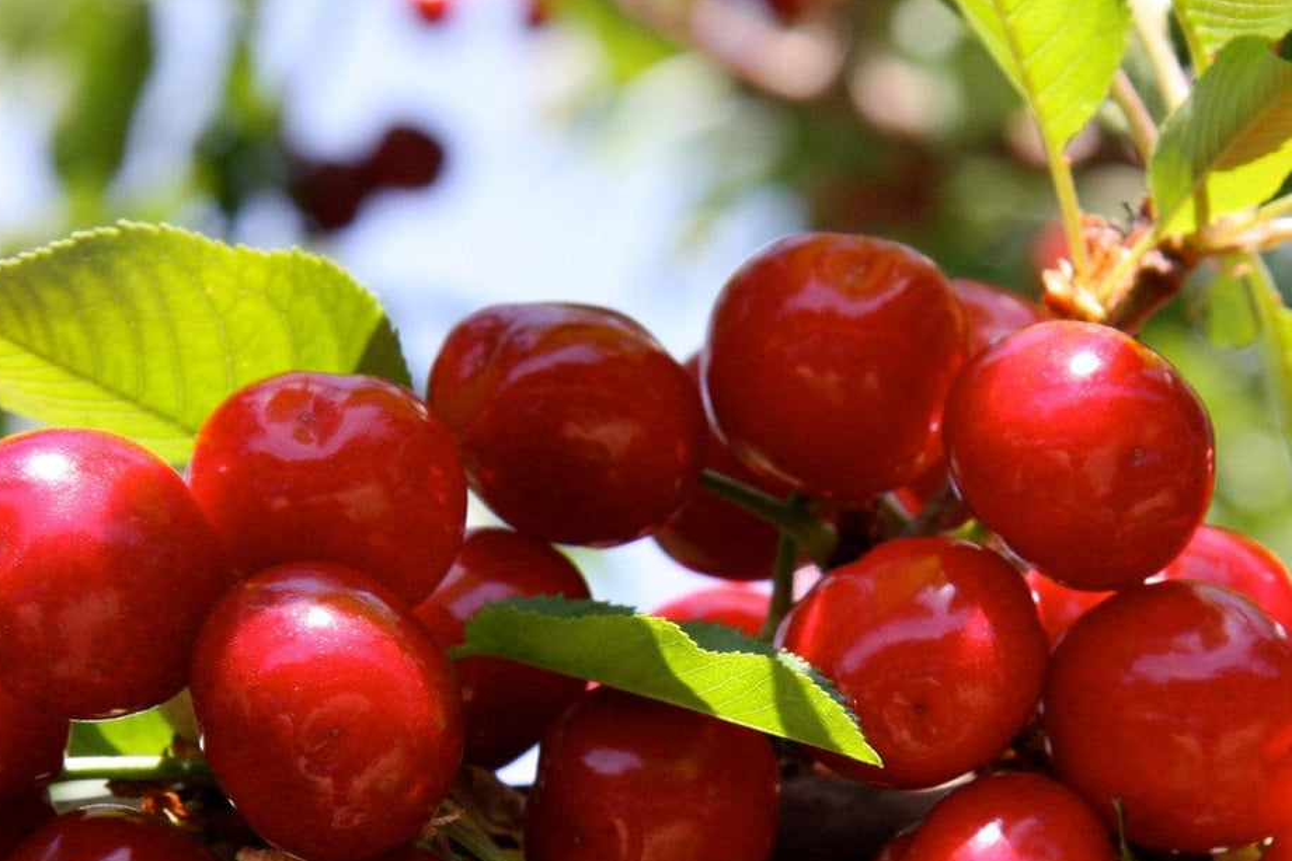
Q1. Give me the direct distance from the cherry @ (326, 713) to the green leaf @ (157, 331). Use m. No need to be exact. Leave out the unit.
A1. 0.06

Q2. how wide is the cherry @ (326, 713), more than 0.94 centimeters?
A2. yes

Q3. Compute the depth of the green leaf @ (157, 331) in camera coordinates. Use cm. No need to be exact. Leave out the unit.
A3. 26

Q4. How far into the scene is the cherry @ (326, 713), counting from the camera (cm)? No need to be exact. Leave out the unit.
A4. 22

